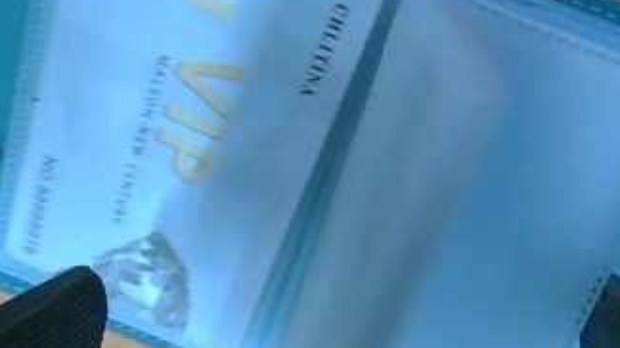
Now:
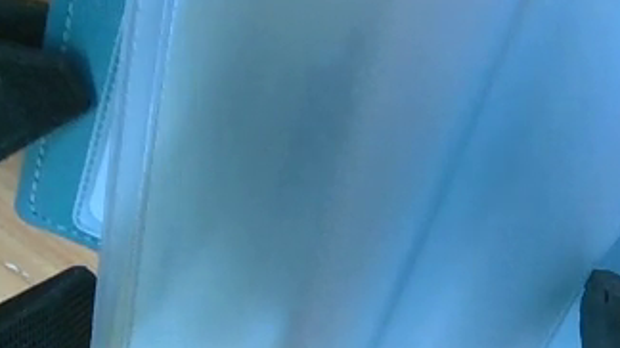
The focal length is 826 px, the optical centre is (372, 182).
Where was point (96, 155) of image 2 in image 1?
[7, 206]
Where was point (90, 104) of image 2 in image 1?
out of view
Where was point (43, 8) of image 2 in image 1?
out of view
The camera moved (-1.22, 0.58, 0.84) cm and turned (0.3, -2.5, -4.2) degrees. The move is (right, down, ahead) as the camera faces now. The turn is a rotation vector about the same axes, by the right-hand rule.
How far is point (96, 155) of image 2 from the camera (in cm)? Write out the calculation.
Match in image 1: (7, 206)
Lens distortion: small
With the camera's turn undone = (7, 206) rotated by (-0.3, 2.5, 4.2) degrees = (48, 185)
Shift in x = 48 - 96 = -48 px
Pixels from centre = 48 - 372 = -324 px
Depth = (focal length · move right - pixels from centre · move ahead) / shift = (826 · (-1.22) - (-324) · 0.84) / (-48) = (-1007.72 - (-272.16)) / (-48) = -735.56 / (-48) = 15.3 cm
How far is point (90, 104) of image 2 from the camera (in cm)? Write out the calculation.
Match in image 1: out of view, so can't triangulate
Depth by eye ≈ 15.9 cm
